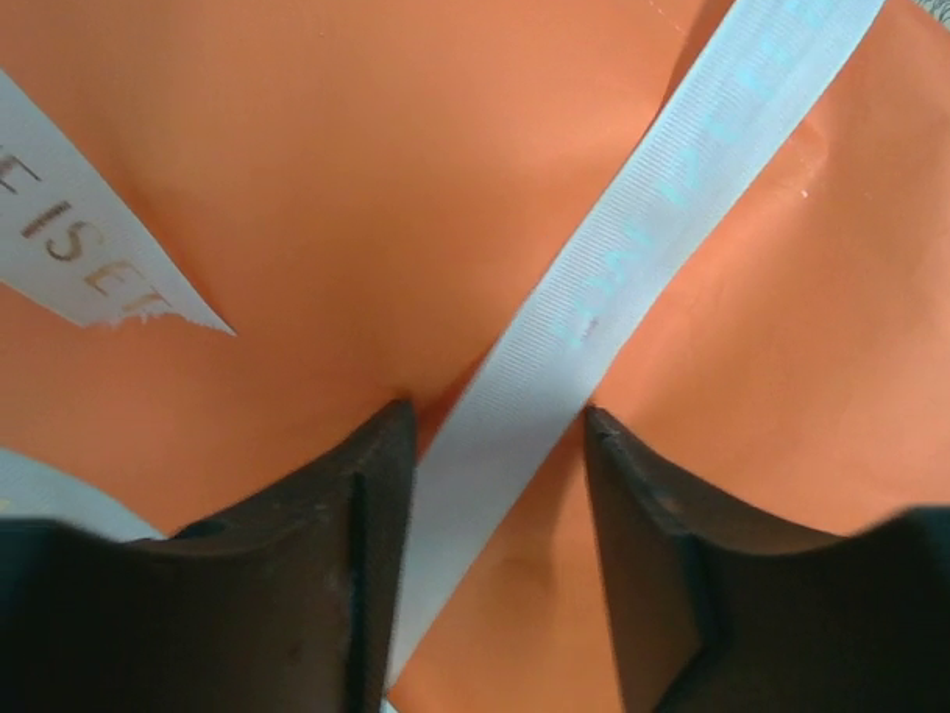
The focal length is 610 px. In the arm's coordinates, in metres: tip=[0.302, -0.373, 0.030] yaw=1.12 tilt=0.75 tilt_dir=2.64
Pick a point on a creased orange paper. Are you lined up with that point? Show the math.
Creased orange paper: pixel (362, 152)
Going straight down, the gripper lands at: (498, 416)
Gap right in the picture ≈ -0.029 m
Gap up in the picture ≈ 0.059 m
Picture right, in the arm's axes = (cos(yaw), sin(yaw)) = (cos(1.12), sin(1.12)) = (0.436, 0.900)
Picture up, in the arm's axes = (-sin(yaw), cos(yaw)) = (-0.900, 0.436)
Move = gap right · picture right + gap up · picture up = -0.029 · (0.436, 0.900) + 0.059 · (-0.900, 0.436) = (-0.066, 0.000) m
New position = tip + move = (0.302, -0.373) + (-0.066, 0.000) = (0.236, -0.373) m
Distance to move = √((-0.066)² + 0.000²) = 0.066 m
Lined up (within 0.02 m)? 0.066 ≥ 0.02, so no
